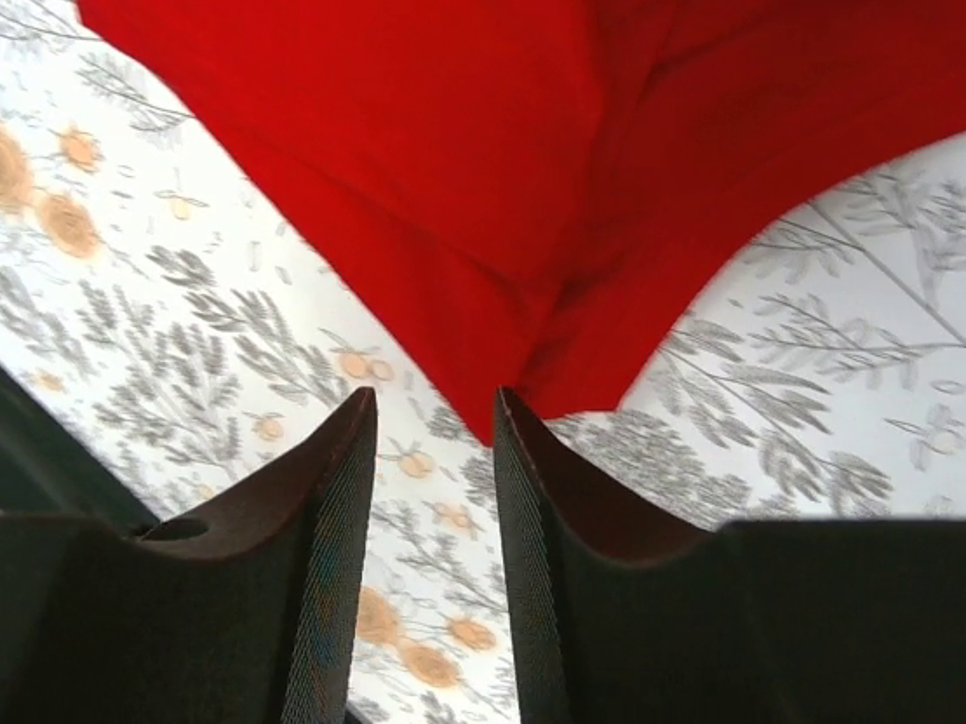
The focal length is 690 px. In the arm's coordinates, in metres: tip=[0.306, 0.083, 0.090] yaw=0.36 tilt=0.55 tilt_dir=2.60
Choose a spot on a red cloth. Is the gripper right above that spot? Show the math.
Red cloth: pixel (526, 105)
Going straight down, the gripper lands at: (508, 296)
Error right in the picture ≈ 0.003 m
Error up in the picture ≈ 0.054 m
Picture right, in the arm's axes = (cos(yaw), sin(yaw)) = (cos(0.36), sin(0.36)) = (0.936, 0.352)
Picture up, in the arm's axes = (-sin(yaw), cos(yaw)) = (-0.352, 0.936)
Move = error right · picture right + error up · picture up = 0.003 · (0.936, 0.352) + 0.054 · (-0.352, 0.936) = (-0.016, 0.052) m
Goal = tip + move = (0.306, 0.083) + (-0.016, 0.052) = (0.290, 0.135) m
Distance to move = √((-0.016)² + 0.052²) = 0.054 m
Lined up (within 0.02 m)? 0.054 ≥ 0.02, so no
